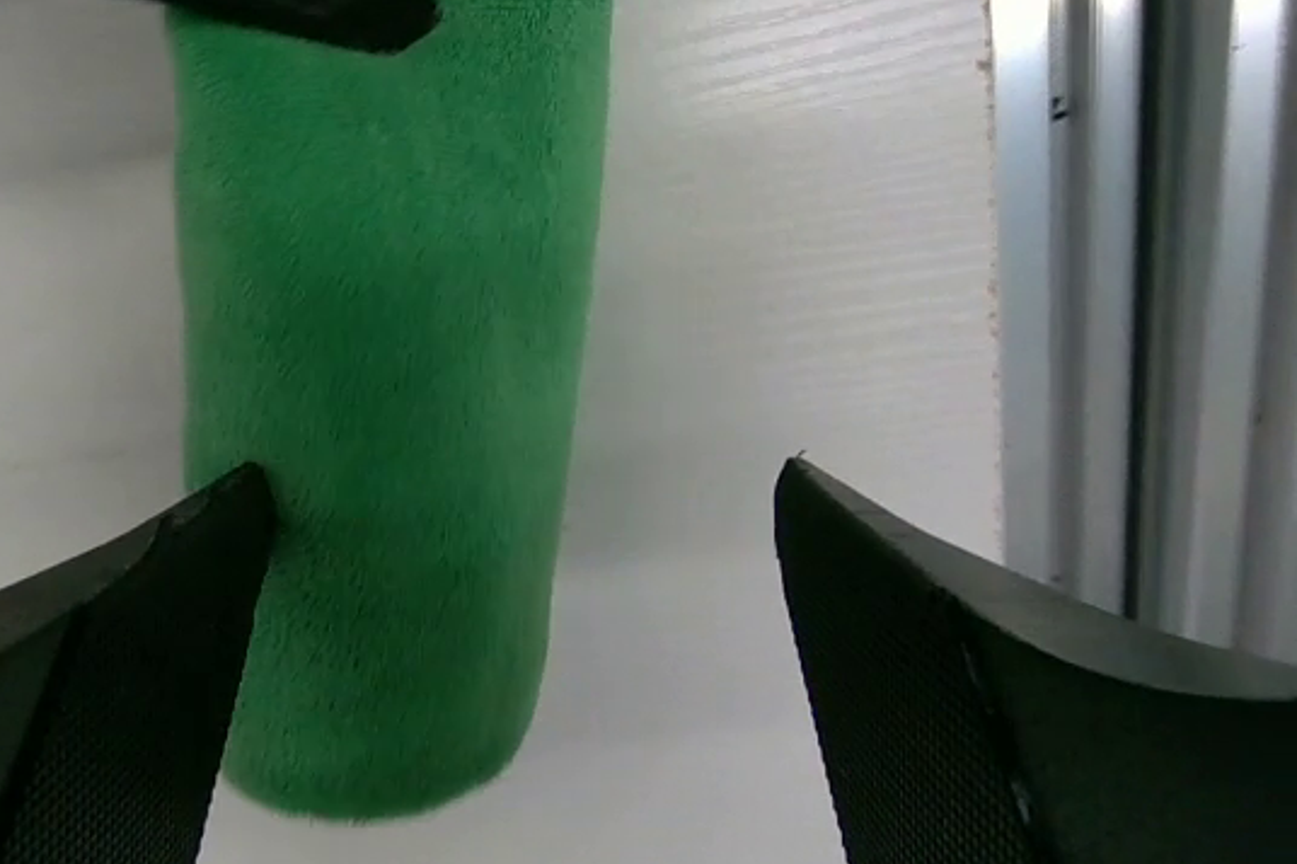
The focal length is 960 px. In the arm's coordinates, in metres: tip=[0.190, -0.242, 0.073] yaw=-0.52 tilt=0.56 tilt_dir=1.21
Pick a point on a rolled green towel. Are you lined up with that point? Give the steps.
Rolled green towel: at (390, 267)
Where the gripper would land: (531, 434)
Gap right in the image ≈ -0.021 m
Gap up in the image ≈ 0.029 m
Image right, in the arm's axes = (cos(yaw), sin(yaw)) = (cos(-0.52), sin(-0.52)) = (0.868, -0.497)
Image up, in the arm's axes = (-sin(yaw), cos(yaw)) = (0.497, 0.868)
Move = gap right × image right + gap up × image up = -0.021 × (0.868, -0.497) + 0.029 × (0.497, 0.868) = (-0.004, 0.036) m
Goal = tip + move = (0.190, -0.242) + (-0.004, 0.036) = (0.186, -0.206) m
Distance to move = √((-0.004)² + 0.036²) = 0.036 m
Lined up (within 0.02 m)? 0.036 ≥ 0.02, so no
